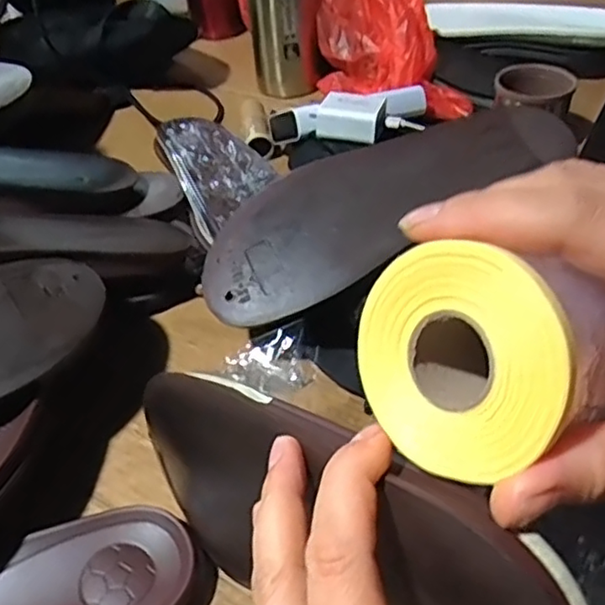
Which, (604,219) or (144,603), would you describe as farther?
(144,603)

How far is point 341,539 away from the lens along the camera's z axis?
0.166 m

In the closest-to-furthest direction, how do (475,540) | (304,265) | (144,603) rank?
(475,540) < (144,603) < (304,265)

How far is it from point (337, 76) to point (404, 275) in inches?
23.13

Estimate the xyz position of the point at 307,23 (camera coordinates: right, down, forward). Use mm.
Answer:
(5, -306, 701)

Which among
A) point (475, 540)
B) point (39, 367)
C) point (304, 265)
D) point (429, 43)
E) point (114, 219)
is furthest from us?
point (429, 43)

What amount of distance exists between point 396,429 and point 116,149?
603 millimetres

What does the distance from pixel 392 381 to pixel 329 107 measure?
406 mm

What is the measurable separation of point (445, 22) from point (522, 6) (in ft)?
0.312

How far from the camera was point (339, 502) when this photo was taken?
174 millimetres

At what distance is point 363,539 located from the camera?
16.7 centimetres

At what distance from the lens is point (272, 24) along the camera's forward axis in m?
0.705

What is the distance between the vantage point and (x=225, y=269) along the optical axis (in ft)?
1.455

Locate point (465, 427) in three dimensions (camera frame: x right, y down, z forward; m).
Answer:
(0.044, 0.034, 0.174)

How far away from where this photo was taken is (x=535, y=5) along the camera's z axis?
2.526 ft

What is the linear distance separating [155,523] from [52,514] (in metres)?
0.133

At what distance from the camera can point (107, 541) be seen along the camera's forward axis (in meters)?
0.355

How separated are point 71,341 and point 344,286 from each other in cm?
17.5

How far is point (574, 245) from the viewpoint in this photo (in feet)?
0.540

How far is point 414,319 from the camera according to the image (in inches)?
7.20

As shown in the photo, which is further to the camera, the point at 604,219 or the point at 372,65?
the point at 372,65

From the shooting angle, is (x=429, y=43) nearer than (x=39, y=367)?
No

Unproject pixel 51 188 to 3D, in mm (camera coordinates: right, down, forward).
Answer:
(-200, -91, 511)
